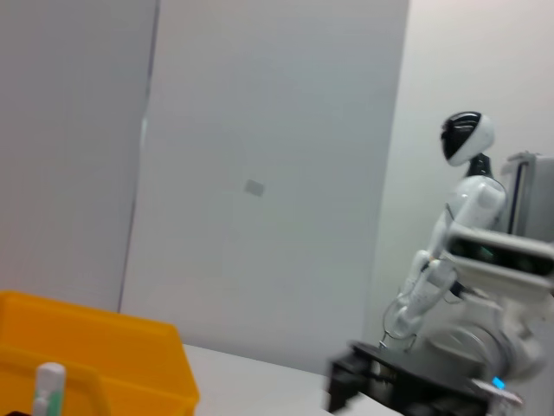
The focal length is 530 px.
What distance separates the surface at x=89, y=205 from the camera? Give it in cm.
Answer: ~75.2 centimetres.
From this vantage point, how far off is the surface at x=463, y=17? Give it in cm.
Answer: ~263.9 centimetres.
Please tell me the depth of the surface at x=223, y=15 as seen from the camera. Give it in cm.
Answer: ~86.0 centimetres.
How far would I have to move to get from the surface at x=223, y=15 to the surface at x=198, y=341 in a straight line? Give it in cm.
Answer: ~53.3 centimetres.
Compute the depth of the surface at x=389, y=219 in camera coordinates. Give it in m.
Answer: ~2.647 metres.
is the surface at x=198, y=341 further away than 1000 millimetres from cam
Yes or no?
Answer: No.
